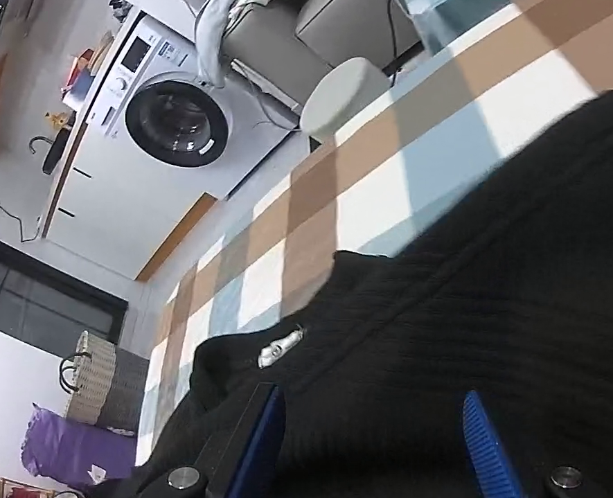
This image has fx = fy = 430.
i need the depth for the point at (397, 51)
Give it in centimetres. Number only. 133.5
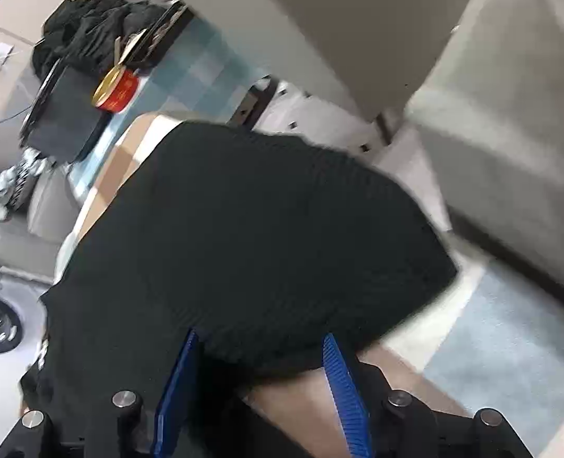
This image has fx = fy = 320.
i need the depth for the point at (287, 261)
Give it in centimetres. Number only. 15.5
